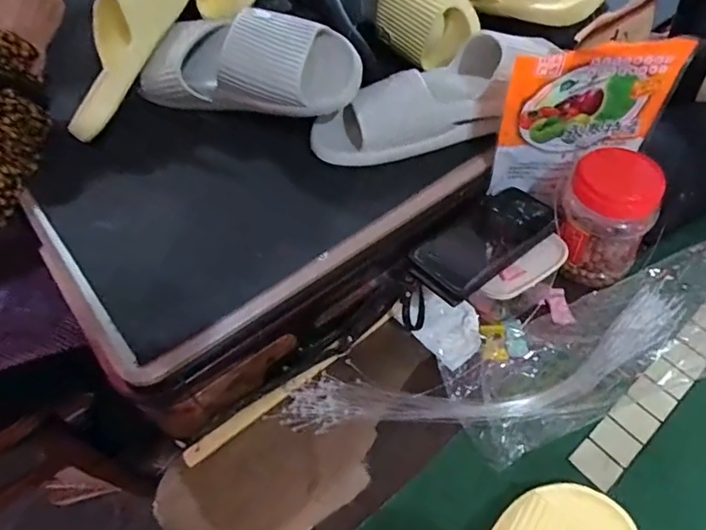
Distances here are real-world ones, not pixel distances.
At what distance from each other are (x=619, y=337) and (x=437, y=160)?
0.950 feet

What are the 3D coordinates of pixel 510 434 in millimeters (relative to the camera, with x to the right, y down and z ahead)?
(142, 151, 450)

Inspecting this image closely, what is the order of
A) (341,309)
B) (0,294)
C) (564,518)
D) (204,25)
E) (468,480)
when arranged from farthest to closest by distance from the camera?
(0,294), (204,25), (341,309), (468,480), (564,518)

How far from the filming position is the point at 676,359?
481 mm

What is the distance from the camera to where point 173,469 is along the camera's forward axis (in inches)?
19.24

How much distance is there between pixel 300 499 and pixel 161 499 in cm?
12.0

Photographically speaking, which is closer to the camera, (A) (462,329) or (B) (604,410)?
(B) (604,410)

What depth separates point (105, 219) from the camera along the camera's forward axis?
587 millimetres

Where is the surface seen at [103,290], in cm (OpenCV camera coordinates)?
(-25.4, 2.5, 56.6)

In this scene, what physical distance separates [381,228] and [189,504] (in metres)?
0.300

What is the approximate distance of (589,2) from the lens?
20.55 inches

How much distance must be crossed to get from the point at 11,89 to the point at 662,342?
72.5 centimetres

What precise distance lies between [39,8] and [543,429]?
0.706 m

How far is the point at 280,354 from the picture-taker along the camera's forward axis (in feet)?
1.710

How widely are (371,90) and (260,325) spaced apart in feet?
0.879

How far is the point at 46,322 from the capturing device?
784 millimetres

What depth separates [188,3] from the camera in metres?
0.648

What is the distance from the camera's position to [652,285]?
528 mm

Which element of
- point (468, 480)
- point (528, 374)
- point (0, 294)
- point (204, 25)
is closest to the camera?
point (468, 480)

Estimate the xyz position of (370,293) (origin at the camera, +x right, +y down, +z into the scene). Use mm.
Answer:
(21, 30, 548)

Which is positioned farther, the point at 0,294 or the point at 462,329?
the point at 0,294

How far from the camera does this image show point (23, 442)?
85.4cm

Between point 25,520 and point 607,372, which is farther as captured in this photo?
point 25,520
